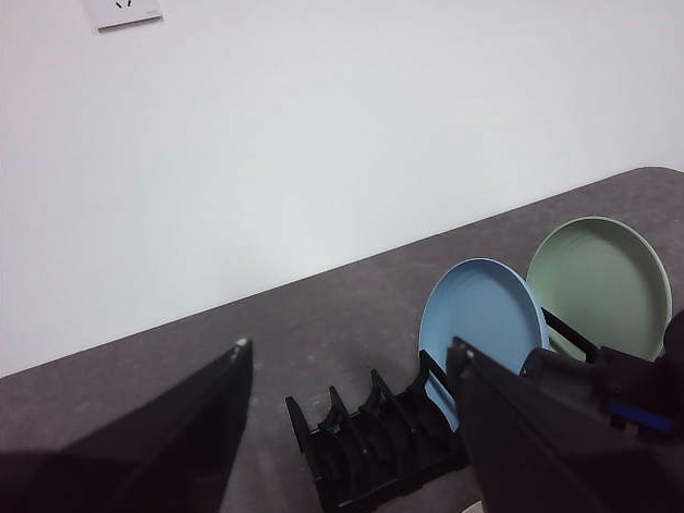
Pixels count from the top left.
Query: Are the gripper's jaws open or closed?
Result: Open
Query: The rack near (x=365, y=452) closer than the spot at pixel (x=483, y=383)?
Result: No
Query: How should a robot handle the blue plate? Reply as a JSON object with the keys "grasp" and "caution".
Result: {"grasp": "pinch the exposed rim", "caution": "lift it gently clear of its neighbour"}
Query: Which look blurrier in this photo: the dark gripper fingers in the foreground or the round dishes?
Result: The gripper fingers
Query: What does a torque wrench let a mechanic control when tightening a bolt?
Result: It lets the mechanic control how much twisting force is applied to the bolt.
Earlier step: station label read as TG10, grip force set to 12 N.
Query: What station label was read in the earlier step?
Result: TG10
